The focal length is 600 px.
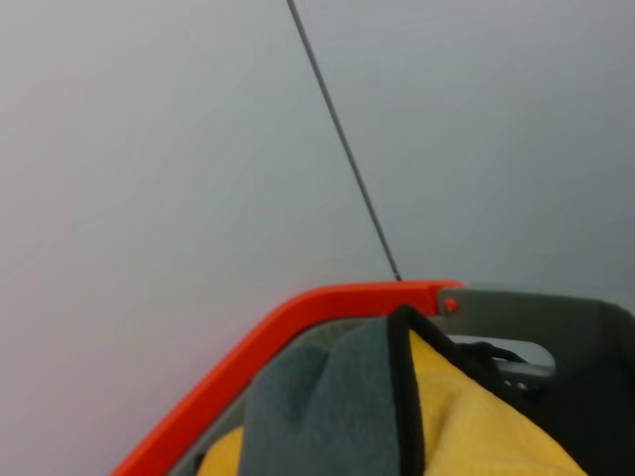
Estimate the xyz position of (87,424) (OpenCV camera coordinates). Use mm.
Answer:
(-122, 101, 335)

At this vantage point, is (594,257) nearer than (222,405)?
No

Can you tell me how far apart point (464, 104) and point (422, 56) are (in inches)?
1.96

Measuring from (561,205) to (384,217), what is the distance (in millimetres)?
155

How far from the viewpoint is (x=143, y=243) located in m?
0.358

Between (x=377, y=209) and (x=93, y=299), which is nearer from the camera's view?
(x=93, y=299)

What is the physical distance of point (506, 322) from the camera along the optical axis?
343 millimetres

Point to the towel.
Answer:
(338, 416)

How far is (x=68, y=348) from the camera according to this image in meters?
0.330

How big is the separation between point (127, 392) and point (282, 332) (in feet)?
0.330

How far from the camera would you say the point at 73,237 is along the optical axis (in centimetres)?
33.4

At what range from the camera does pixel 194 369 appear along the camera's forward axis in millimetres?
376

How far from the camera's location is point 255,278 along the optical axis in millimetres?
405

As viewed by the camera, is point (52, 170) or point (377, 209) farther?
point (377, 209)

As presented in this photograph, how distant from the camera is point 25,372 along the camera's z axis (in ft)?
1.038

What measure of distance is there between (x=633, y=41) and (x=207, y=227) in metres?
0.358

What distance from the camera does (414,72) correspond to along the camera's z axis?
0.421 m

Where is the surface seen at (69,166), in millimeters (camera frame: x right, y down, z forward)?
(-132, -41, 334)
